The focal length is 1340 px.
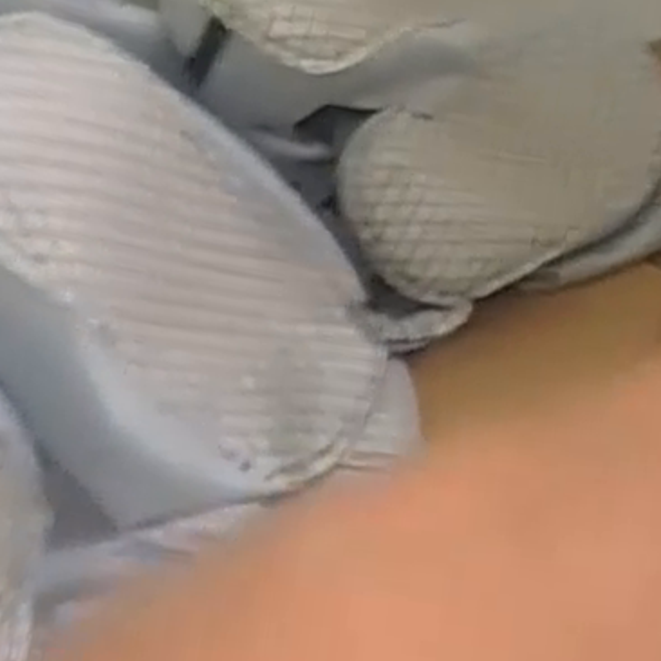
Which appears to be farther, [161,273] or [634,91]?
[634,91]

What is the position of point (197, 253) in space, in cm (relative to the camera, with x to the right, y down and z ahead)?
(-7.8, -4.6, 79.8)

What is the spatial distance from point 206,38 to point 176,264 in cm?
14.4

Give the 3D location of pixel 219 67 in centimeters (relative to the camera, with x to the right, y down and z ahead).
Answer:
(-6.9, -16.5, 84.1)

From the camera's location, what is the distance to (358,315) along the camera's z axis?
86.0 cm

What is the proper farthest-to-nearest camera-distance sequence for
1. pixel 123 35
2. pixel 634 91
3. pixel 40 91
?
pixel 634 91 > pixel 123 35 > pixel 40 91

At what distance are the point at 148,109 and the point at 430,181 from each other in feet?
0.68

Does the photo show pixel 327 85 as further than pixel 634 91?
No

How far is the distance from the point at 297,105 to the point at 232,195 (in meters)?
0.10

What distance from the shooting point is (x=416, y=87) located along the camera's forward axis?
0.93 metres

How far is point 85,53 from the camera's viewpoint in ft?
2.46

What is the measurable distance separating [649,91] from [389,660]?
2.881 ft

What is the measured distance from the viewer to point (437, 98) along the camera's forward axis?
3.066ft

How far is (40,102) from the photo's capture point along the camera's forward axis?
732mm

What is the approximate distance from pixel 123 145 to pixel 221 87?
10.5 cm

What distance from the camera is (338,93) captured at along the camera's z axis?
87.8 centimetres

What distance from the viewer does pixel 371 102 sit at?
2.967 feet

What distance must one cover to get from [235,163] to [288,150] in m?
0.11

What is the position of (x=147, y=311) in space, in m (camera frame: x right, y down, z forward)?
(-0.104, -0.012, 0.783)

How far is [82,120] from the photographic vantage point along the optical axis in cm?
75.0

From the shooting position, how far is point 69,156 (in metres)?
0.75

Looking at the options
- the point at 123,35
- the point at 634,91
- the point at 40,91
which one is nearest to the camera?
the point at 40,91
